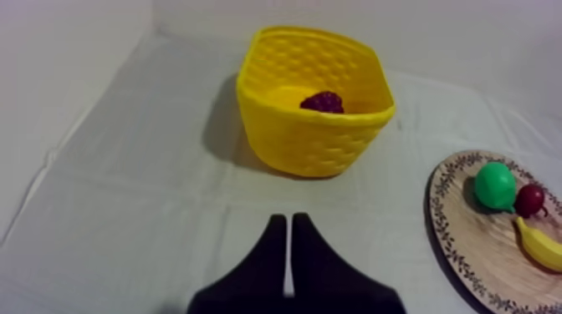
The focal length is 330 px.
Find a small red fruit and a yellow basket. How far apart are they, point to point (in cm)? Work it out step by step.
Small red fruit: pixel (530, 200), depth ≈ 39.3 cm
Yellow basket: pixel (314, 142), depth ≈ 36.5 cm
Gap in the image plane ≈ 36.5 cm
Depth gap = 39.3 − 36.5 = 2.8 cm
Distance = √(gap in the image plane² + depth gap²) = √(36.5² + 2.8²) = 36.6 cm
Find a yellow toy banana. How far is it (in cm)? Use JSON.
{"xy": [539, 244], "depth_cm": 33.9}
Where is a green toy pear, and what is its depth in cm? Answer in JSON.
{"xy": [495, 184], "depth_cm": 38.5}
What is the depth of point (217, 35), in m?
0.658
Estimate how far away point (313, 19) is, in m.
0.617
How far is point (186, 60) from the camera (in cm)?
59.9
